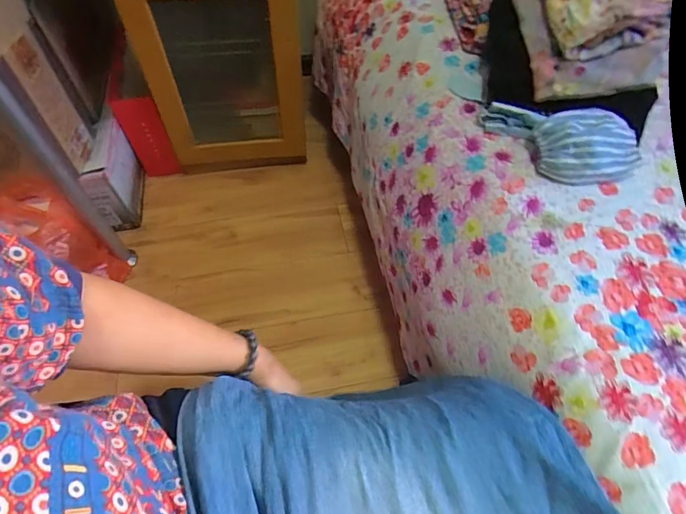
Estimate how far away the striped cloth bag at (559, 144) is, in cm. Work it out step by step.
Opposite edges: (484, 129), (637, 137)
True size ≈ 20.0 cm
Apparent size = √((637 − 484)² + (137 − 129)²) = 153 px
Focal length ≈ 420 px
Depth = focal length × true size ÷ apparent size = 420 × 20.0 ÷ 153 = 54.9 cm
